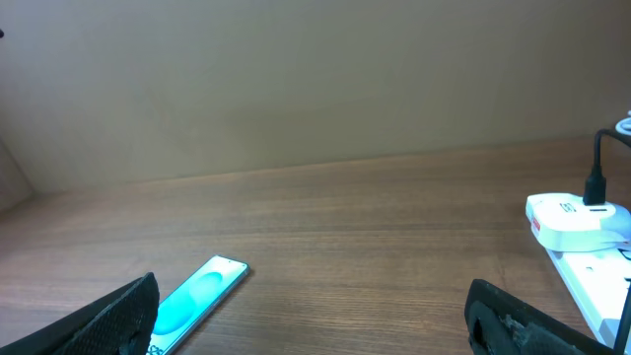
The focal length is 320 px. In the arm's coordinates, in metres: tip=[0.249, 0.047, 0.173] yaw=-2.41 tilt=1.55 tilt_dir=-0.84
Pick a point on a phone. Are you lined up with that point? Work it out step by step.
Phone: at (184, 309)
Spot straight below the gripper: below the picture
Offset right in the picture ≈ -0.182 m
Offset up in the picture ≈ 0.184 m
Picture right, in the arm's axes = (cos(yaw), sin(yaw)) = (cos(-2.41), sin(-2.41)) = (-0.744, -0.668)
Picture up, in the arm's axes = (-sin(yaw), cos(yaw)) = (0.668, -0.744)
Move = offset right × picture right + offset up × picture up = -0.182 × (-0.744, -0.668) + 0.184 × (0.668, -0.744) = (0.258, -0.015) m
Target = tip + move = (0.249, 0.047) + (0.258, -0.015) = (0.507, 0.032) m
Length of the move = √(0.258² + (-0.015)²) = 0.258 m
Lined up (within 0.02 m)? 0.258 ≥ 0.02, so no
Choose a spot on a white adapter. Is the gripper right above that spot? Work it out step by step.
White adapter: at (575, 227)
Spot straight below the gripper: below the picture
Offset right in the picture ≈ 0.205 m
Offset up in the picture ≈ 0.160 m
Picture right, in the arm's axes = (cos(yaw), sin(yaw)) = (cos(-2.41), sin(-2.41)) = (-0.744, -0.668)
Picture up, in the arm's axes = (-sin(yaw), cos(yaw)) = (0.668, -0.744)
Move = offset right × picture right + offset up × picture up = 0.205 × (-0.744, -0.668) + 0.160 × (0.668, -0.744) = (-0.046, -0.256) m
Target = tip + move = (0.249, 0.047) + (-0.046, -0.256) = (0.203, -0.209) m
Length of the move = √((-0.046)² + (-0.256)²) = 0.260 m
Lined up (within 0.02 m)? 0.260 ≥ 0.02, so no
